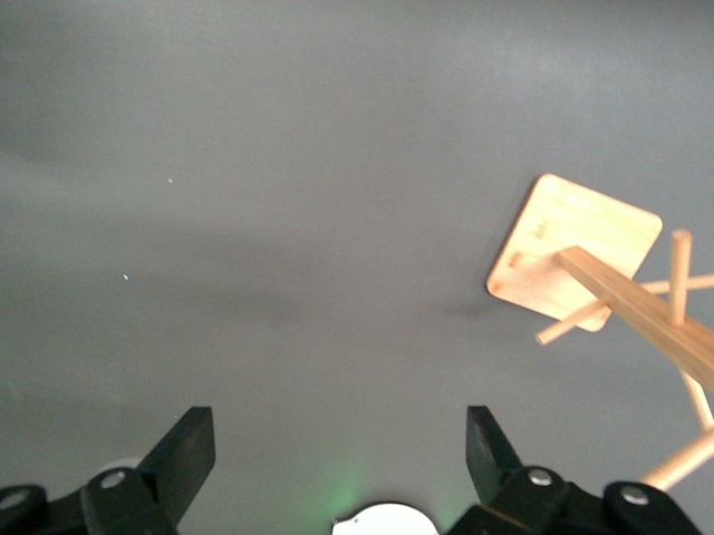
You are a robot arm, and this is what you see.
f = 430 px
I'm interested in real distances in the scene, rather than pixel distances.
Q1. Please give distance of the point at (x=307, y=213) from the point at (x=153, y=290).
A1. around 239mm

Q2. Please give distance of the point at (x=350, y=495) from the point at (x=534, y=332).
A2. around 378mm

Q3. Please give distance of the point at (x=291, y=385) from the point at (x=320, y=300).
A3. around 139mm

